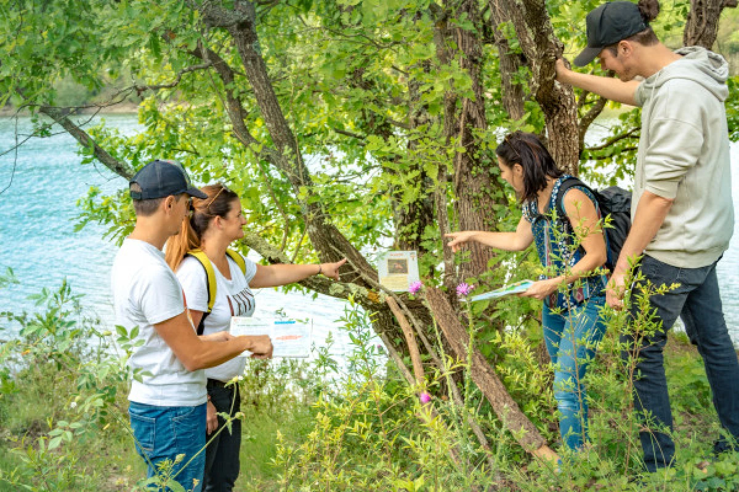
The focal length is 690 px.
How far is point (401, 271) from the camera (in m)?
3.520
